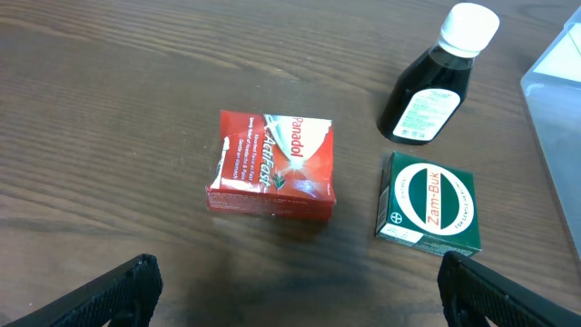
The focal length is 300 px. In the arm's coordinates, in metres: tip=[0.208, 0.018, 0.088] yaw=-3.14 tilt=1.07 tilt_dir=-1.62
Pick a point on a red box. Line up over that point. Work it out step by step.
Red box: pixel (272, 165)
Where the gripper would land: (272, 315)
Gap right in the picture ≈ -0.007 m
Gap up in the picture ≈ 0.085 m
Picture right, in the arm's axes = (cos(yaw), sin(yaw)) = (cos(-3.14), sin(-3.14)) = (-1.000, -0.002)
Picture up, in the arm's axes = (-sin(yaw), cos(yaw)) = (0.002, -1.000)
Move = gap right * picture right + gap up * picture up = -0.007 * (-1.000, -0.002) + 0.085 * (0.002, -1.000) = (0.007, -0.085) m
Goal = tip + move = (0.208, 0.018) + (0.007, -0.085) = (0.215, -0.067) m
Distance to move = sqrt(0.007^2 + (-0.085)^2) = 0.085 m
Lined up before moving (within 0.02 m)? 0.085 >= 0.02, so no
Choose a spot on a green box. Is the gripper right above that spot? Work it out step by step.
Green box: pixel (428, 203)
Where the gripper would land: (272, 315)
Gap right in the picture ≈ 0.101 m
Gap up in the picture ≈ 0.067 m
Picture right, in the arm's axes = (cos(yaw), sin(yaw)) = (cos(-3.14), sin(-3.14)) = (-1.000, -0.002)
Picture up, in the arm's axes = (-sin(yaw), cos(yaw)) = (0.002, -1.000)
Move = gap right * picture right + gap up * picture up = 0.101 * (-1.000, -0.002) + 0.067 * (0.002, -1.000) = (-0.101, -0.067) m
Goal = tip + move = (0.208, 0.018) + (-0.101, -0.067) = (0.107, -0.049) m
Distance to move = sqrt((-0.101)^2 + (-0.067)^2) = 0.121 m
Lined up (within 0.02 m)? 0.121 >= 0.02, so no
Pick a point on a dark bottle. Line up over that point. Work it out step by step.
Dark bottle: pixel (434, 82)
Where the gripper would land: (272, 315)
Gap right in the picture ≈ 0.102 m
Gap up in the picture ≈ 0.139 m
Picture right, in the arm's axes = (cos(yaw), sin(yaw)) = (cos(-3.14), sin(-3.14)) = (-1.000, -0.002)
Picture up, in the arm's axes = (-sin(yaw), cos(yaw)) = (0.002, -1.000)
Move = gap right * picture right + gap up * picture up = 0.102 * (-1.000, -0.002) + 0.139 * (0.002, -1.000) = (-0.102, -0.139) m
Goal = tip + move = (0.208, 0.018) + (-0.102, -0.139) = (0.106, -0.121) m
Distance to move = sqrt((-0.102)^2 + (-0.139)^2) = 0.172 m
Lined up before moving (within 0.02 m)? 0.172 >= 0.02, so no
